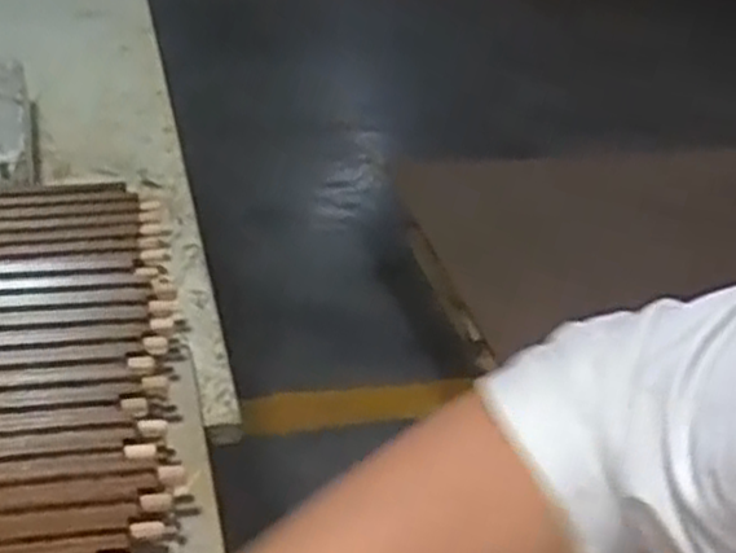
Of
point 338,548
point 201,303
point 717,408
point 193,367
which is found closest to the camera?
point 717,408

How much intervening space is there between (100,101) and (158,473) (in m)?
0.612

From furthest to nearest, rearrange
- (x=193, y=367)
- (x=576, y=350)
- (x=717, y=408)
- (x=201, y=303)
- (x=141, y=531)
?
(x=201, y=303)
(x=193, y=367)
(x=141, y=531)
(x=576, y=350)
(x=717, y=408)

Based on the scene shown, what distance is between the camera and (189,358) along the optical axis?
0.683 meters

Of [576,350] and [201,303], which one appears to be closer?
[576,350]

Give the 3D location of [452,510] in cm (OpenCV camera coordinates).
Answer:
(2.9, 8.0, 32.5)

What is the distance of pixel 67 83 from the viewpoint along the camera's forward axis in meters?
1.069

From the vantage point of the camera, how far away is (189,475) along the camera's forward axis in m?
0.577

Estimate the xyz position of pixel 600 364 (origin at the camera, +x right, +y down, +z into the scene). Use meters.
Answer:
(0.080, 0.030, 0.331)

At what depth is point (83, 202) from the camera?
762 mm

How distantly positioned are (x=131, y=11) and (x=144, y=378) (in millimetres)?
815

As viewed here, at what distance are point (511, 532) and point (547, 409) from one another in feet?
0.142

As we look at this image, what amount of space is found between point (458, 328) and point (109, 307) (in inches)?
68.47

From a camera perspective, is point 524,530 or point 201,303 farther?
point 201,303

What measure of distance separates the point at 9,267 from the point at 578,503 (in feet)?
1.636

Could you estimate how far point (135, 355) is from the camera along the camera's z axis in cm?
60.9

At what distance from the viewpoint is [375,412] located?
2.082m

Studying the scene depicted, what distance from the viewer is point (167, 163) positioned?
0.934 meters

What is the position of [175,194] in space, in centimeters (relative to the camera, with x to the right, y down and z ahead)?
(-18.1, -7.6, 90.1)

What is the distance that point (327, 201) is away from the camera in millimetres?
2960

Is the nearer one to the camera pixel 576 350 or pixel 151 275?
pixel 576 350

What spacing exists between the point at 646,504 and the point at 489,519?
55mm

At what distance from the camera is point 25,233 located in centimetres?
73.7
